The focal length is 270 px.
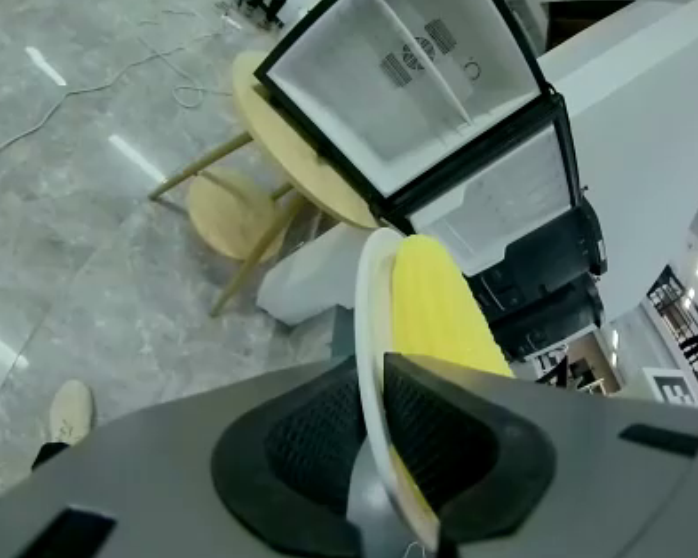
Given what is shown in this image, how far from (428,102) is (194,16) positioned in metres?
2.34

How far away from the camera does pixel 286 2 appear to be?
232.1 centimetres

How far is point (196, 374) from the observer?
0.85m

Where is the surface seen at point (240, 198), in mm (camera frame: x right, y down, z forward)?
(-398, -282, 914)

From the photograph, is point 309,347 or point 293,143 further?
point 309,347

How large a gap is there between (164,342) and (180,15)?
231.7cm

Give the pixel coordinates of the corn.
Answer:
[441,302]

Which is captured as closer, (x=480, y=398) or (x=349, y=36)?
(x=480, y=398)

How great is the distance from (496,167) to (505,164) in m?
0.02

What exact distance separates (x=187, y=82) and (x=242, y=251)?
1.27m

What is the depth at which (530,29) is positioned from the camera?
191.6 centimetres

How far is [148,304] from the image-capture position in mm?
803

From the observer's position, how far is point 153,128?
0.98 meters

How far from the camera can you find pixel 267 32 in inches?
90.81

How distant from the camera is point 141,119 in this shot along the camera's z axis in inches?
36.68

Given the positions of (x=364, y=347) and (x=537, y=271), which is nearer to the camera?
(x=364, y=347)

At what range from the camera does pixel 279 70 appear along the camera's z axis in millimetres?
425

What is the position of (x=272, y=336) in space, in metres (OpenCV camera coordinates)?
(-0.327, 0.253, 1.158)
